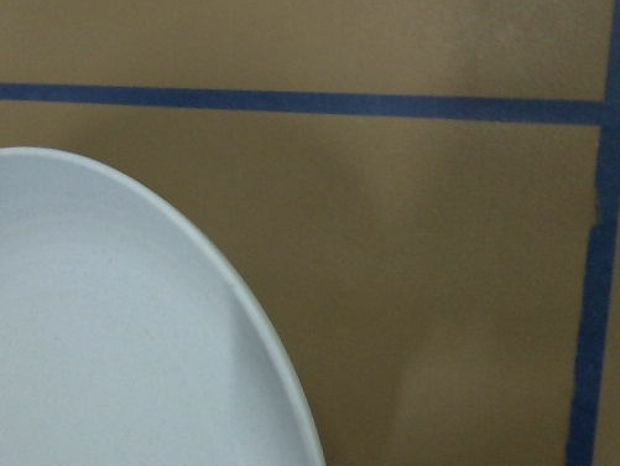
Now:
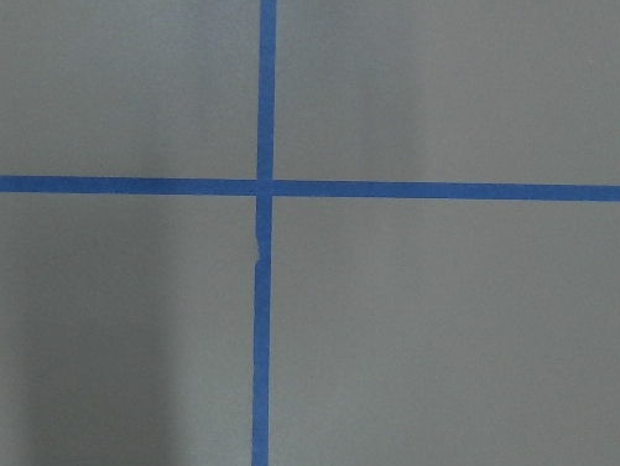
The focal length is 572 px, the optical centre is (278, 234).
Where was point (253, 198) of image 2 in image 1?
[596, 131]
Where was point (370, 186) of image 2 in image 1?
out of view
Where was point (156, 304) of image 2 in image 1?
[431, 271]
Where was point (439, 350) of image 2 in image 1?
out of view
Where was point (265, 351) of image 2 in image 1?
[594, 365]
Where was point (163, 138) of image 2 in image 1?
[466, 43]
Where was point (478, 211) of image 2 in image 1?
out of view
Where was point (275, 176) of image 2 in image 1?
out of view
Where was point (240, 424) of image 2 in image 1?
out of view
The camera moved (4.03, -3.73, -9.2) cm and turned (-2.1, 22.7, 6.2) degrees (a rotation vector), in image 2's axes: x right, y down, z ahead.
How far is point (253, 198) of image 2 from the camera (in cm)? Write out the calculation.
Match in image 1: (596, 131)
Lens distortion: small
Corrected for the turn = (596, 131) rotated by (2.1, -22.7, -6.2) degrees = (331, 104)
Shift in y = 104 − 198 = -94 px
Pixels from centre = 104 − 234 = -130 px
Depth = (focal length × move down − pixels from centre × move ahead) / shift = (572 × (-3.73) − (-130) × (-9.2)) / (-94) = (-2133.56 − 1196) / (-94) = -3329.56 / (-94) = 35.4 cm
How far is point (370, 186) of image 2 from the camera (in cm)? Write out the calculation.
Match in image 1: out of view, so can't triangulate
Depth by eye ≈ 35.8 cm
